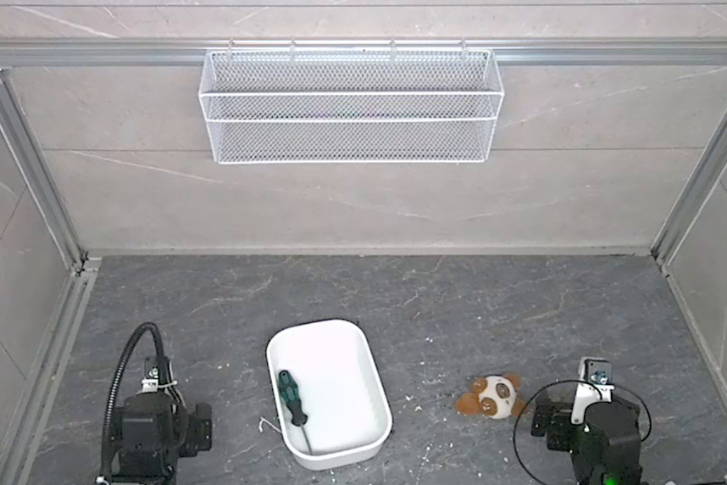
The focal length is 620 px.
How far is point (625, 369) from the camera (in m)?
1.066
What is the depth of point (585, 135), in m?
1.066
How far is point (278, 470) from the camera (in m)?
0.941
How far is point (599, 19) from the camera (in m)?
0.913
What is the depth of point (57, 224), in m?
1.170
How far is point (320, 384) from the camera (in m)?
1.034
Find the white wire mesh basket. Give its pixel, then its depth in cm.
(252, 112), 90.0 cm
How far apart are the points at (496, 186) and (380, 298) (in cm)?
30.0
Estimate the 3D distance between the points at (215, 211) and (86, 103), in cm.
28.9
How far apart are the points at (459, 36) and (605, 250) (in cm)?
57.9
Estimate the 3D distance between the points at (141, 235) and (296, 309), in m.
0.358
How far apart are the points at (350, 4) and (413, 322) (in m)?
0.533
